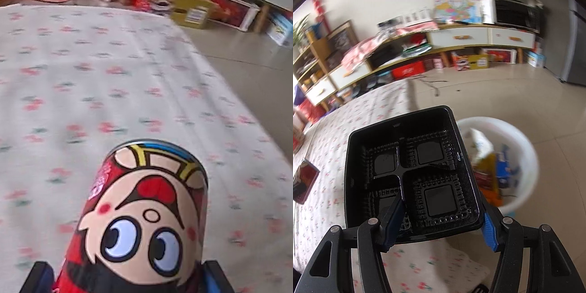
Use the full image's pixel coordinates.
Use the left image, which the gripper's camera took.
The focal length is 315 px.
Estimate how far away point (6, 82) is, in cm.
24.0
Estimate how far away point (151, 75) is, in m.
0.30
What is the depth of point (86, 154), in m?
0.22
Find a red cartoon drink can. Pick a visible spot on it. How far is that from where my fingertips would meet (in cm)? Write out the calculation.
Where the fingertips would meet: at (124, 271), depth: about 13.1 cm
Red cartoon drink can: at (138, 257), depth: about 8.9 cm
Ahead = object depth - fingertip depth = 8.9 - 13.1 = -4.2 cm
Right of the fingertips: about 0.4 cm
Down from the fingertips: about -1.5 cm
Straight-line distance = sqrt(ahead^2 + right^2 + down^2) = sqrt((-4.2)^2 + 0.4^2 + (-1.5)^2) = 4.5 cm
